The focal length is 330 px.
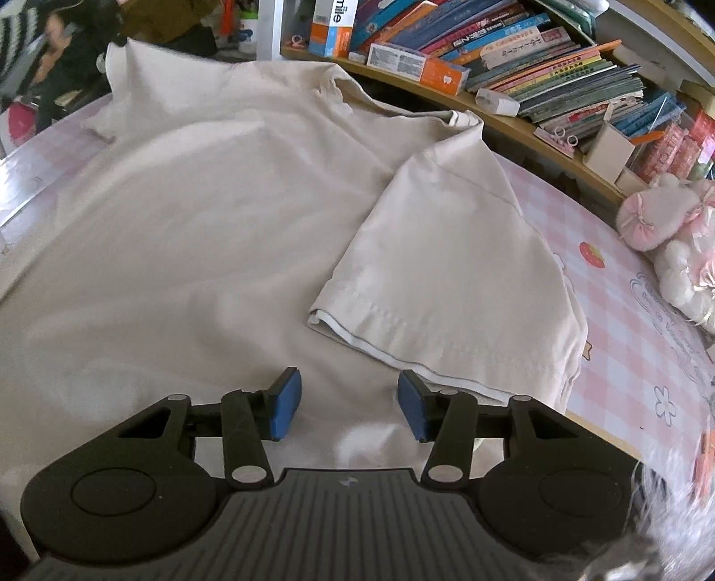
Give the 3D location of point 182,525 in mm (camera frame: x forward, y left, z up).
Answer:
(39, 26, -37)

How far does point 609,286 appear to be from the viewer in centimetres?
26.1

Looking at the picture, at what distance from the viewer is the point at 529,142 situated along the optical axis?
1.199 ft

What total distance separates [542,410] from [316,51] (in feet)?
1.826

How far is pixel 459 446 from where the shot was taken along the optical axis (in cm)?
6.5

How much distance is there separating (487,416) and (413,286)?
0.434 feet

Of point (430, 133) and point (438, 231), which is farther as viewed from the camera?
point (430, 133)

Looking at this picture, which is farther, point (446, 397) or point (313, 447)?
point (313, 447)

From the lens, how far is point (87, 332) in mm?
158

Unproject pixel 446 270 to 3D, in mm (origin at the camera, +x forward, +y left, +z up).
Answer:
(221, -69, 18)

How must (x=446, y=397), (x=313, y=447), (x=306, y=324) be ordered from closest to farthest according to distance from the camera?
(x=446, y=397)
(x=313, y=447)
(x=306, y=324)

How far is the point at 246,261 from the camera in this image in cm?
20.8

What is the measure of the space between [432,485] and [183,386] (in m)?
0.141

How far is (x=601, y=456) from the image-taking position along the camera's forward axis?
0.162 feet

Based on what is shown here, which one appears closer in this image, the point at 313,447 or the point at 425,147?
the point at 313,447

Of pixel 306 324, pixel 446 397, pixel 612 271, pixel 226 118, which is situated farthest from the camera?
pixel 226 118

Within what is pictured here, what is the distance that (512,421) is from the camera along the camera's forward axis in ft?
0.245

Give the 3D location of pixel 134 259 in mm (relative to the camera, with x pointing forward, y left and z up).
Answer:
(195, 146, 25)

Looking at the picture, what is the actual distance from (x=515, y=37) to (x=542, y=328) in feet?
1.406

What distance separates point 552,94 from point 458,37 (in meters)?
0.161

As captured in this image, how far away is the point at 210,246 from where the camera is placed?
0.693ft

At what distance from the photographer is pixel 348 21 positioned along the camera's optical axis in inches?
15.37

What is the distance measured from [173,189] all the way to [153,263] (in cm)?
8.5
